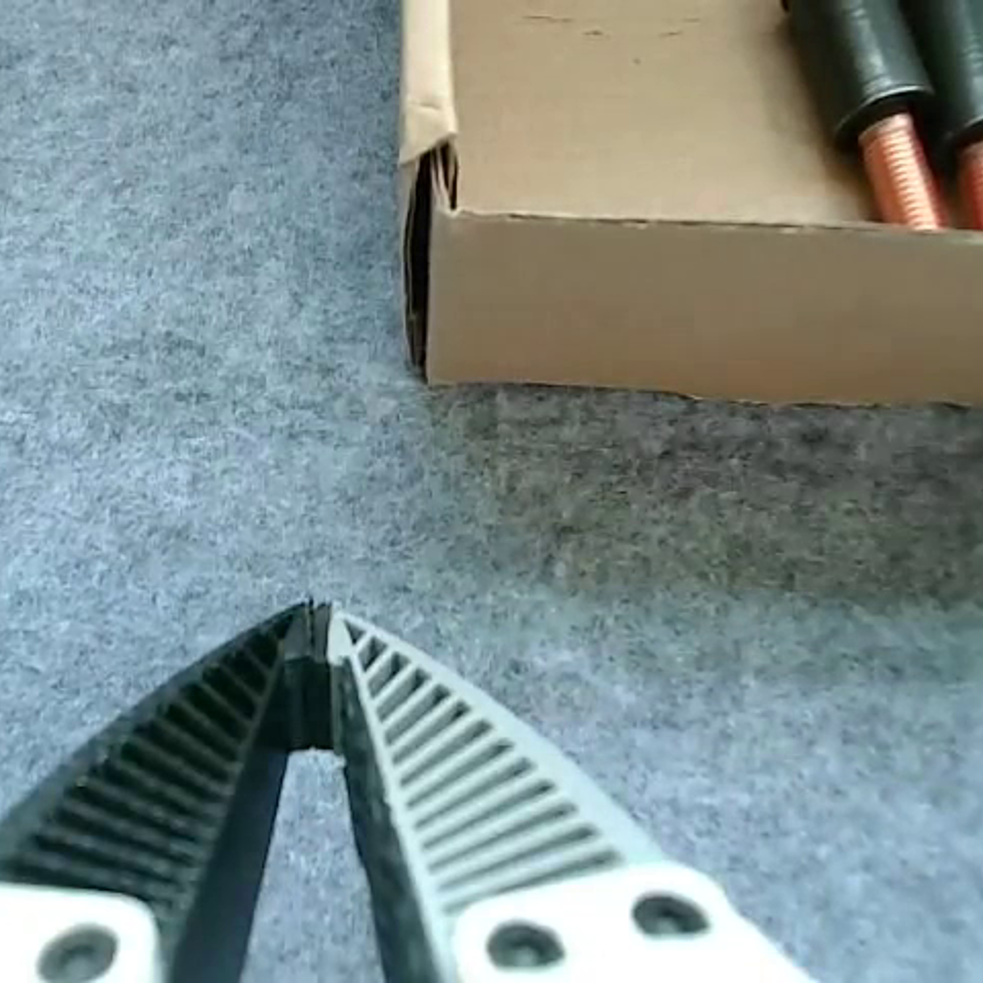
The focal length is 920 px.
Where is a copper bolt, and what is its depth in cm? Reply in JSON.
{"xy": [902, 179], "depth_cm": 17.2}
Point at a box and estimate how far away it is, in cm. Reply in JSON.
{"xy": [682, 189], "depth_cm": 18.0}
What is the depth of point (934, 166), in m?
0.177
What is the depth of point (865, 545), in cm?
15.8
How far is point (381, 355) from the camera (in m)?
0.173
